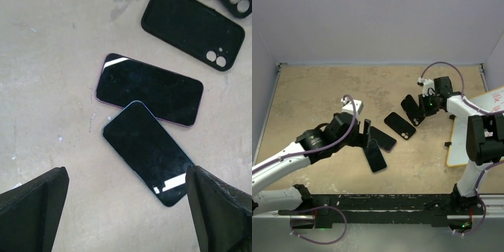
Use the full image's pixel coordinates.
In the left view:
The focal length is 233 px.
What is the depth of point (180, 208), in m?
0.334
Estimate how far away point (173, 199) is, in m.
0.331
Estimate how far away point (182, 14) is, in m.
0.340
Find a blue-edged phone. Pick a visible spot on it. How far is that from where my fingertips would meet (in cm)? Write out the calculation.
Where the fingertips would meet: at (127, 171), depth ≈ 14.8 cm
Blue-edged phone: at (148, 153), depth ≈ 32.3 cm
Forward = object depth − fingertip depth = 32.3 − 14.8 = 17.5 cm
Right of the fingertips ≈ 2.0 cm
Down from the fingertips ≈ 0.4 cm
Distance = √(forward² + right² + down²) = √(17.5² + 2.0² + 0.4²) = 17.6 cm
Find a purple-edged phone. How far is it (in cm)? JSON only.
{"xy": [149, 88], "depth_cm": 32.4}
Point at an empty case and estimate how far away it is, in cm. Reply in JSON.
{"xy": [192, 32], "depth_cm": 34.2}
